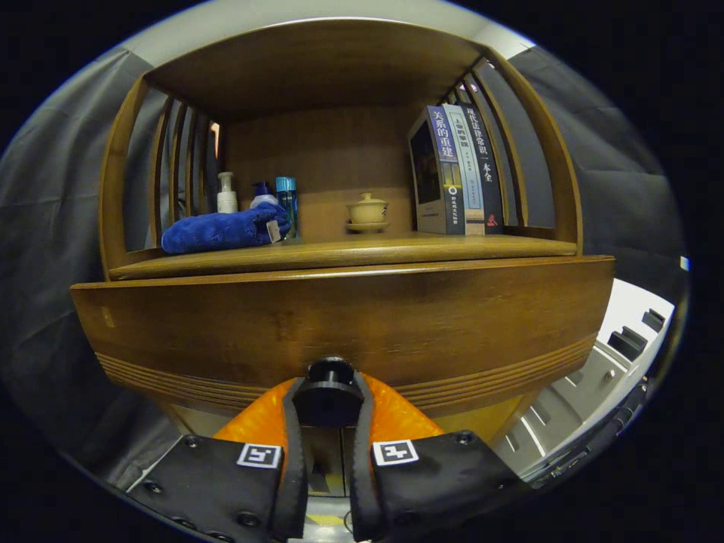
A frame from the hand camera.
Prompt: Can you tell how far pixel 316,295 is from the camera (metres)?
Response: 0.173 metres

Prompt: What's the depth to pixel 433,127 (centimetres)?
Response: 32.0 centimetres

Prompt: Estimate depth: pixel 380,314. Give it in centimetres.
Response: 17.8 centimetres

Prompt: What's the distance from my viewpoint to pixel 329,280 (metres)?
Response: 0.172 metres

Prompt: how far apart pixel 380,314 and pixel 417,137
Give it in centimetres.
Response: 41.0 centimetres

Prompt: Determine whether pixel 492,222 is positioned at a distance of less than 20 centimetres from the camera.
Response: Nope

